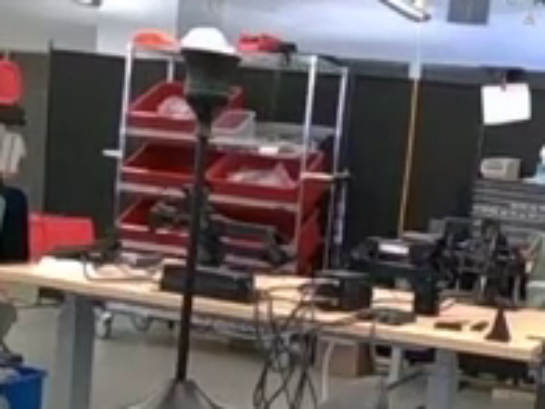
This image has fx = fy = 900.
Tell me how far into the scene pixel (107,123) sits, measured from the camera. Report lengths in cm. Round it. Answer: 533 centimetres
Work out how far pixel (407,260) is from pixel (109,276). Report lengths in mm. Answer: 813 millimetres
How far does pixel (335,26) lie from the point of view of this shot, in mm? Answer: 5026 millimetres
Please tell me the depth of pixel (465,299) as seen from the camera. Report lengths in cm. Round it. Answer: 246 centimetres
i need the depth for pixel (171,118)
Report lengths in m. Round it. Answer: 5.27 metres
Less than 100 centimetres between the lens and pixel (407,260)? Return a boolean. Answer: false
